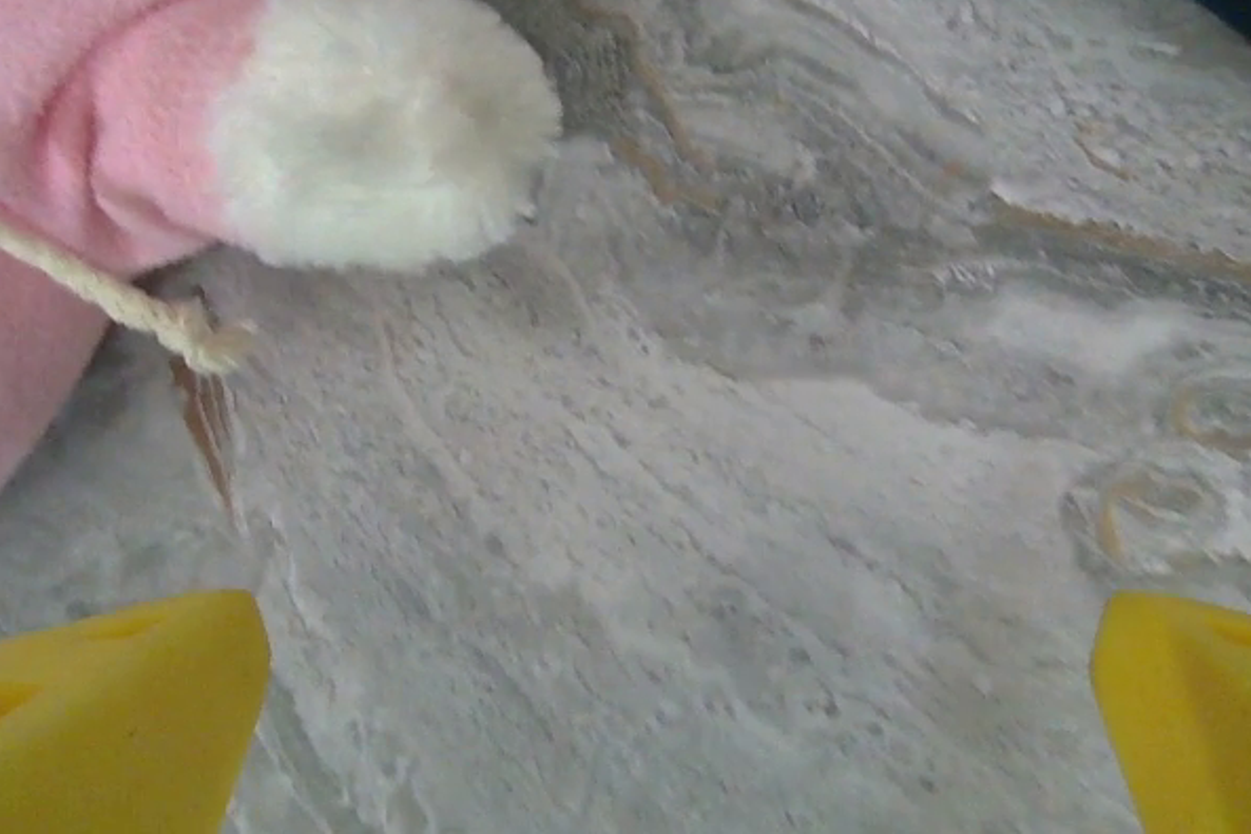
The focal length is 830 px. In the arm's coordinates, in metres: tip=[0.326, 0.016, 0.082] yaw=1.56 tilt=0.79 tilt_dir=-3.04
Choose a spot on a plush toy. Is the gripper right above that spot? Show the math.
Plush toy: at (193, 32)
Spot straight below the gripper: (718, 631)
Gap right in the picture ≈ -0.077 m
Gap up in the picture ≈ 0.089 m
Picture right, in the arm's axes = (cos(yaw), sin(yaw)) = (cos(1.56), sin(1.56)) = (0.011, 1.000)
Picture up, in the arm's axes = (-sin(yaw), cos(yaw)) = (-1.000, 0.011)
Move = gap right × picture right + gap up × picture up = -0.077 × (0.011, 1.000) + 0.089 × (-1.000, 0.011) = (-0.090, -0.076) m
Target = tip + move = (0.326, 0.016) + (-0.090, -0.076) = (0.236, -0.060) m
Length of the move = √((-0.090)² + (-0.076)²) = 0.118 m
Lined up (within 0.02 m)? 0.118 ≥ 0.02, so no
